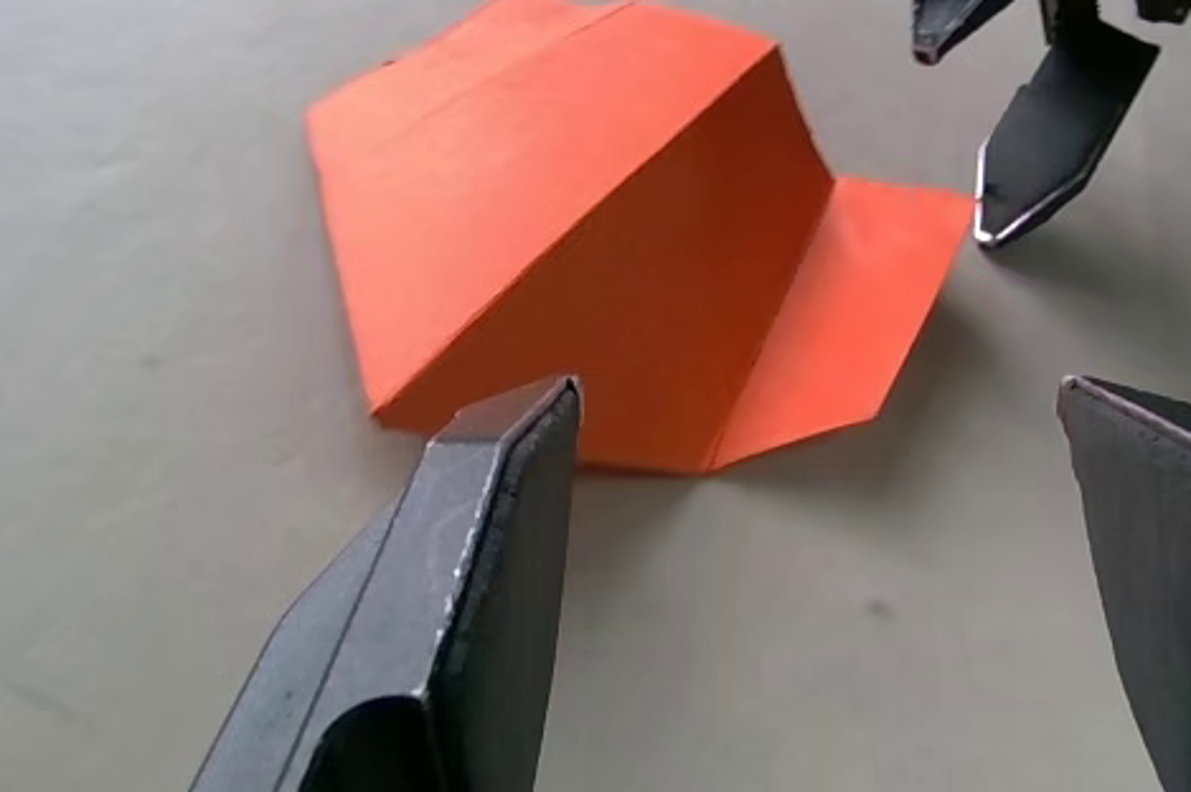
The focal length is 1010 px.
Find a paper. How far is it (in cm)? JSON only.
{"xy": [575, 191], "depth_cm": 17.6}
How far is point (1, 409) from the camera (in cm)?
15.1
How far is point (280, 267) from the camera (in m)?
0.184
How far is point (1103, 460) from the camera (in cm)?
9.1
